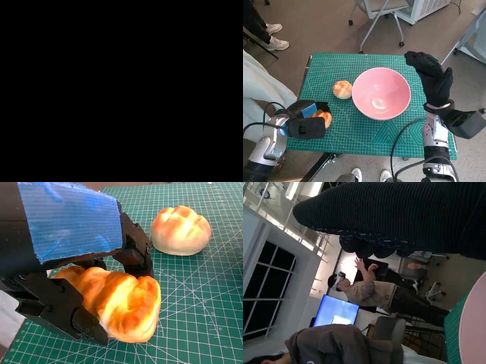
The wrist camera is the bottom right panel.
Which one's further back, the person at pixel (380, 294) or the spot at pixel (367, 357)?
The person at pixel (380, 294)

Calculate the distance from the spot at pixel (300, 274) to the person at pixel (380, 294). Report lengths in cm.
Roughly 242.2 centimeters

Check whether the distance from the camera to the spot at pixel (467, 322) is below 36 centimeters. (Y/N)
Y

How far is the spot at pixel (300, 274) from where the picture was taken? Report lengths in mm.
Roughly 3407 millimeters

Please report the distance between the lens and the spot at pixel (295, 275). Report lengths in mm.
Roughly 3399 millimeters

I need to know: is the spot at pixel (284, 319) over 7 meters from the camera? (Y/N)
N

